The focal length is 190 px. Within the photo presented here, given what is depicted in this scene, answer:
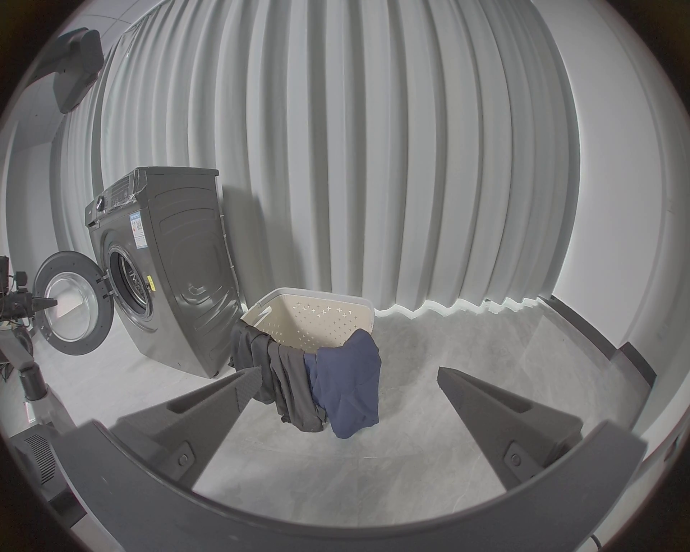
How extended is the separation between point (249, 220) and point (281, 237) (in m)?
0.211

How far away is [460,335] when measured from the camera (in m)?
0.901

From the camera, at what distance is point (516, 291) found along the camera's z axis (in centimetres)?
105.0

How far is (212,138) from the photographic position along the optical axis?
2.453ft

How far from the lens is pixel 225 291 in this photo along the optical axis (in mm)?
789

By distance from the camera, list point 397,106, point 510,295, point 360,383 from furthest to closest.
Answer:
point 510,295 > point 397,106 > point 360,383

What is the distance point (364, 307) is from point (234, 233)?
0.798 metres

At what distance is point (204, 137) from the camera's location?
71.5 centimetres

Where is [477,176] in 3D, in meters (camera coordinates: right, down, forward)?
(0.667, -0.503, 0.754)

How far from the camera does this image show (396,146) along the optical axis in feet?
2.462

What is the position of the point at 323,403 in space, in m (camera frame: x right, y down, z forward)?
(-0.059, 0.352, 0.453)

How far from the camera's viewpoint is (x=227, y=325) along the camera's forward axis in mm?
790

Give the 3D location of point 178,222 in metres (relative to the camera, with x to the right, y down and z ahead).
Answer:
(-0.578, -0.185, 0.500)

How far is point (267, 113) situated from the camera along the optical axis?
679 millimetres

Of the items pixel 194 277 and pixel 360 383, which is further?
pixel 194 277

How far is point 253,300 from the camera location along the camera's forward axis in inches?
43.04

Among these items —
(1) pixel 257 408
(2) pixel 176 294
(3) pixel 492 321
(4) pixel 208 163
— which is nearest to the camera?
(2) pixel 176 294

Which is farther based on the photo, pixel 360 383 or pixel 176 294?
pixel 176 294

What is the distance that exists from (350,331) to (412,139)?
931 millimetres

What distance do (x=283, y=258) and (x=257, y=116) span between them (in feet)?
2.466

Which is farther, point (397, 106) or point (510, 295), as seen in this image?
point (510, 295)

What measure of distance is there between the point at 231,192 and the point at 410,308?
120.7 centimetres

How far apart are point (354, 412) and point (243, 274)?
0.930 metres
